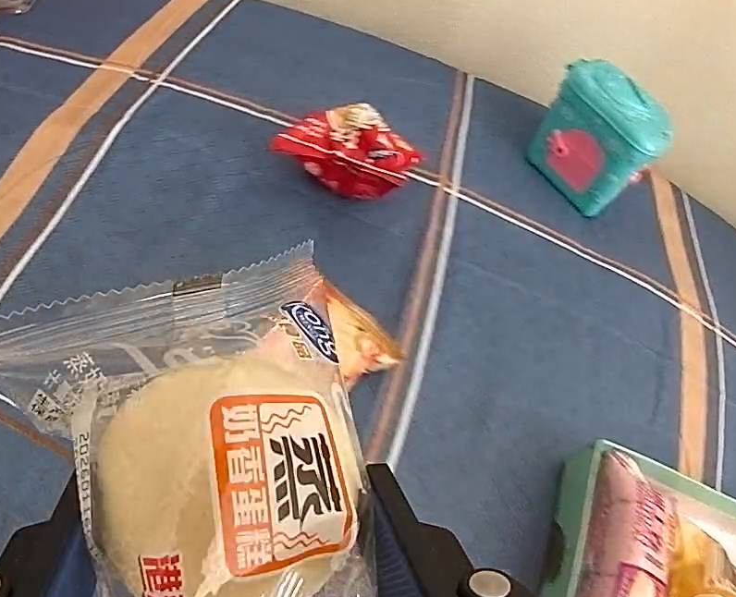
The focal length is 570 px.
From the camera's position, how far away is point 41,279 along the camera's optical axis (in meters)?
0.234

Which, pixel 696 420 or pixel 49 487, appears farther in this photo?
pixel 696 420

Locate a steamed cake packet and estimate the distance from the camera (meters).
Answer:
[221,511], 0.078 meters

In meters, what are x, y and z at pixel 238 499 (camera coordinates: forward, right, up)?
(0.080, -0.019, -0.030)

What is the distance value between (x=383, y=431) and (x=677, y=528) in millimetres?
166

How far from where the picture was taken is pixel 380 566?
9.4 cm

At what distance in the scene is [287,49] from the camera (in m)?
0.387

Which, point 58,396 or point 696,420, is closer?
point 58,396

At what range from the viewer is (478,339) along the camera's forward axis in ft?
0.972

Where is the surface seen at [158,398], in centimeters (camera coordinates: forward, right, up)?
(8.5, -3.3, -1.6)

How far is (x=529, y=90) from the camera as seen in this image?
48.4 centimetres

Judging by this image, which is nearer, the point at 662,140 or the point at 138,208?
the point at 138,208

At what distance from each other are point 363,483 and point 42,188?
0.251 metres

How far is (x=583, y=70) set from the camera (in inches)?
13.74

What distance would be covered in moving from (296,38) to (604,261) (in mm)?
274

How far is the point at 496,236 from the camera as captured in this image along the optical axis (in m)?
0.342

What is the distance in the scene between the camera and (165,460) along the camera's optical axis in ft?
0.261

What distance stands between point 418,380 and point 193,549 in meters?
0.204
